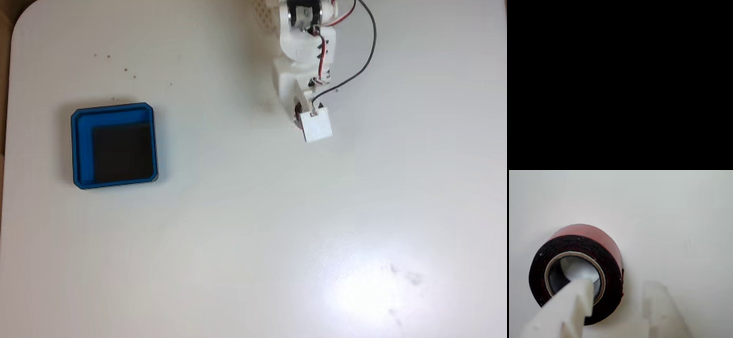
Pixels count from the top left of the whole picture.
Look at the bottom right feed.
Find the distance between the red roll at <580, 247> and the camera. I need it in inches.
3.8 inches
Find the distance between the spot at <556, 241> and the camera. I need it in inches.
3.8 inches
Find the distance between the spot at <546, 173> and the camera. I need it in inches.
5.0 inches
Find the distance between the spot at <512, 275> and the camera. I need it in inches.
5.4 inches
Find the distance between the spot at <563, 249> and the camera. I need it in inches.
3.8 inches
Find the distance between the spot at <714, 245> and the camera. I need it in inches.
4.9 inches
